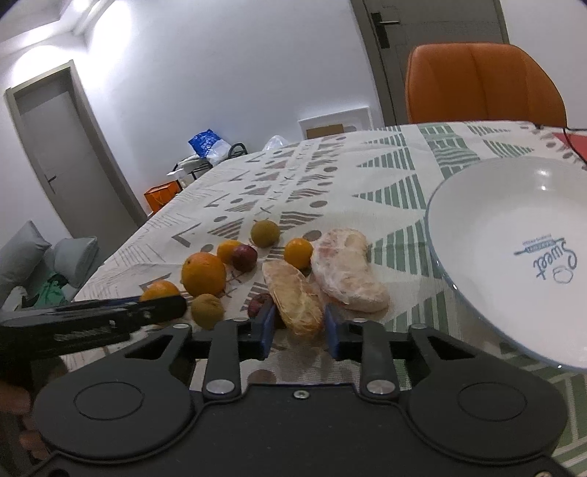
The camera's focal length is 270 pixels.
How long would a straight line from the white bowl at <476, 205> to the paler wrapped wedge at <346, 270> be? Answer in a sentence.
A straight line from the white bowl at <476, 205> to the paler wrapped wedge at <346, 270> would be 118 mm long.
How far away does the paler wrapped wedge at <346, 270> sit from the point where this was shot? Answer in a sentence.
The camera depth at the paler wrapped wedge at <346, 270> is 185 mm.
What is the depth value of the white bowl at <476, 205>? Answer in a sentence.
The picture puts the white bowl at <476, 205> at a depth of 184 mm.
